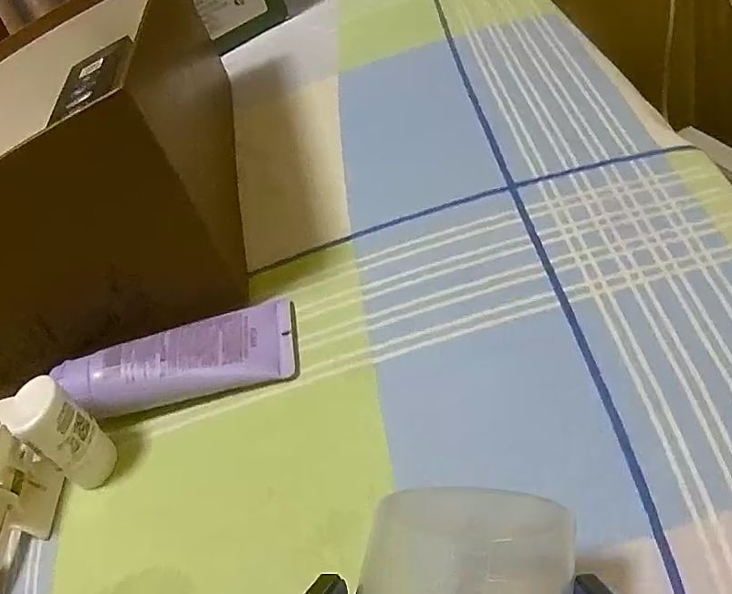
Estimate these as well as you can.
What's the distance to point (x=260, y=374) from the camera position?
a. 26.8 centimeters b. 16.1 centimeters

a

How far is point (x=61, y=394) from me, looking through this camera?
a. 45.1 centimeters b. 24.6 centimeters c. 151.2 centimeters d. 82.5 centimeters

b

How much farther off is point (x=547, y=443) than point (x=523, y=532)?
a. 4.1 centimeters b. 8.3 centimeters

b

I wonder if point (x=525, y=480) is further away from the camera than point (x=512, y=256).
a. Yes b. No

b

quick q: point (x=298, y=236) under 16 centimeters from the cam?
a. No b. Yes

a

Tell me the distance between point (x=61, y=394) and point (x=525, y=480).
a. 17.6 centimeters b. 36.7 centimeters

a

